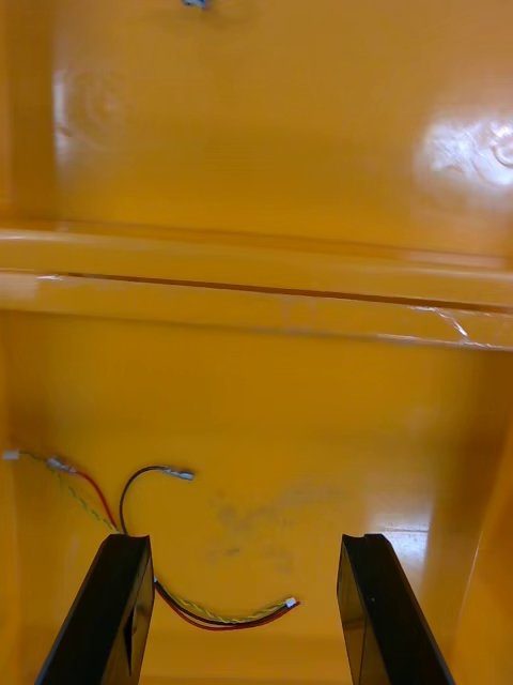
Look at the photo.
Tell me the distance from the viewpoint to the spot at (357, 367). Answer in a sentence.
It's about 244 millimetres away.
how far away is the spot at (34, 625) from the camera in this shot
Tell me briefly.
Approximately 280 millimetres.
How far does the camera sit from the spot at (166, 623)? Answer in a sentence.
Its depth is about 282 millimetres.
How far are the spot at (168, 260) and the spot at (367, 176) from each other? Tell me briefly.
approx 120 millimetres
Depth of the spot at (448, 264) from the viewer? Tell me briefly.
169 millimetres, roughly.
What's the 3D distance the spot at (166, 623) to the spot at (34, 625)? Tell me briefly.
roughly 88 millimetres
